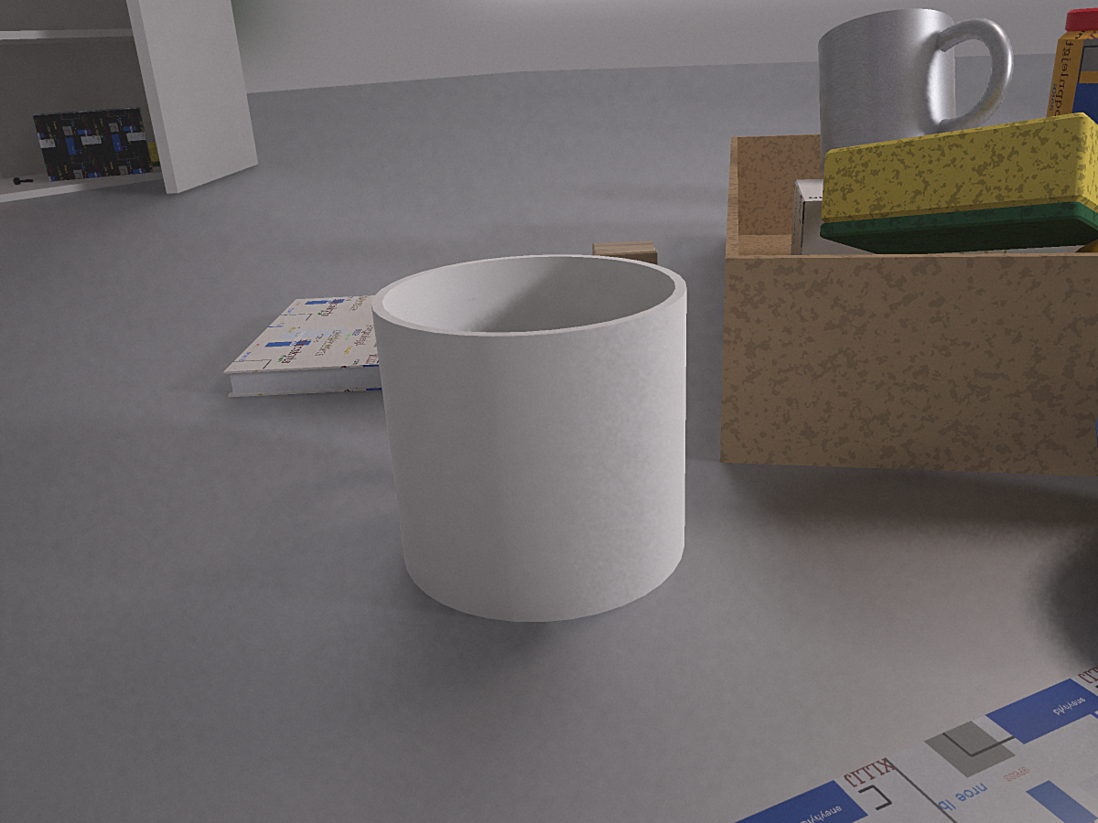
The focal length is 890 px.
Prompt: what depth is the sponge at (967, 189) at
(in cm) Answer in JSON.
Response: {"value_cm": 33.4}

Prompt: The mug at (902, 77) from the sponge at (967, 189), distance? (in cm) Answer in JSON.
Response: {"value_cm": 16.2}

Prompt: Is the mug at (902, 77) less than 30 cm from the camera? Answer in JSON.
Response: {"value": false}

